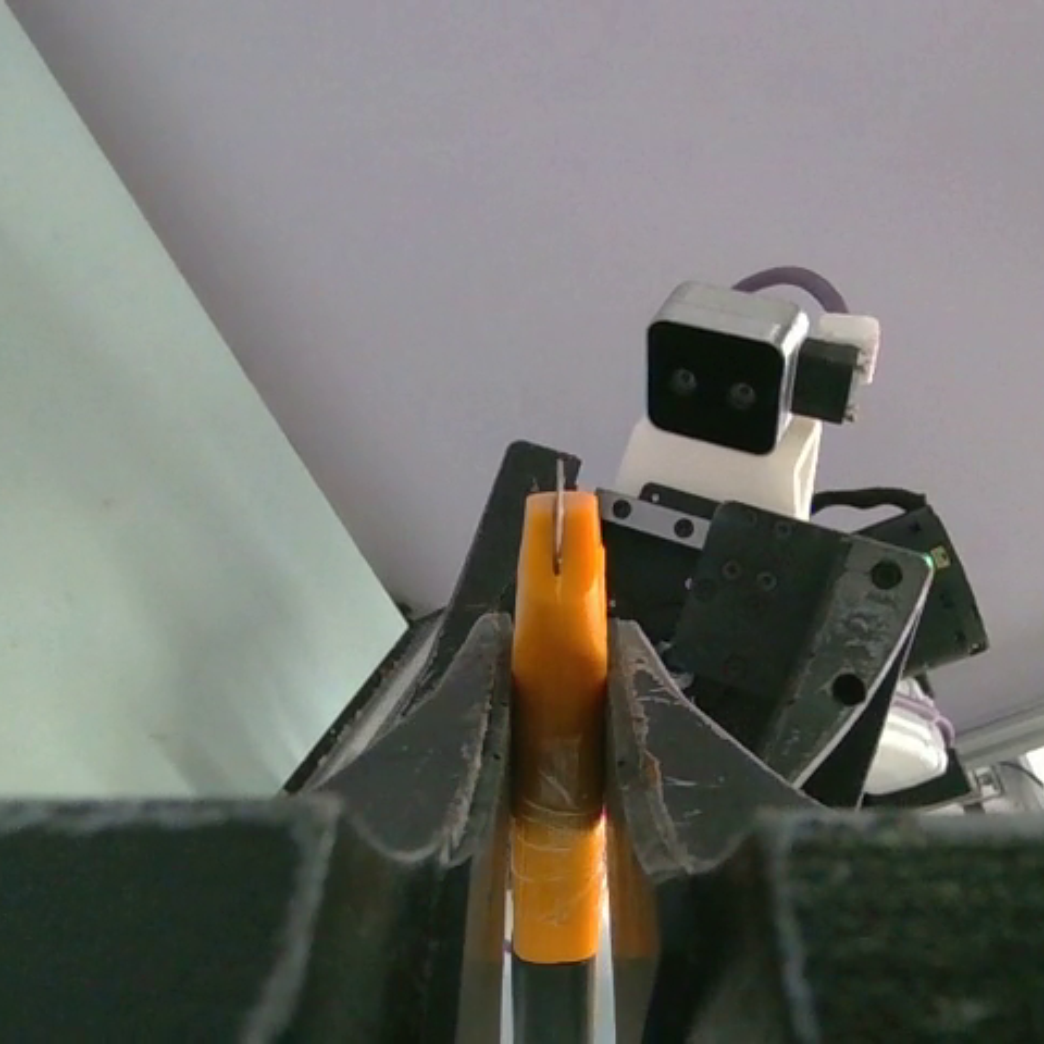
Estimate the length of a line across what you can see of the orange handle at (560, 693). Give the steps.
True span ≈ 5.2 cm
Endpoints: (557, 962), (562, 534)
Span in pixels = √((562 - 557)² + (962 - 534)²) = 428 px
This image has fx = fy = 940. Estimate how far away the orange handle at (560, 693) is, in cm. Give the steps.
Depth = focal length · true span / span in pixels = 940 · 5.2 / 428 = 11.4 cm
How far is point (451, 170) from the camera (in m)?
0.71
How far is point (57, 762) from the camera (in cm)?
47.3
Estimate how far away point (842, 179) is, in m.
0.67
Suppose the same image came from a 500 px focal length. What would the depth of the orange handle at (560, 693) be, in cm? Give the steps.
Depth = focal length · true span / span in pixels = 500 · 5.2 / 428 = 6.1 cm
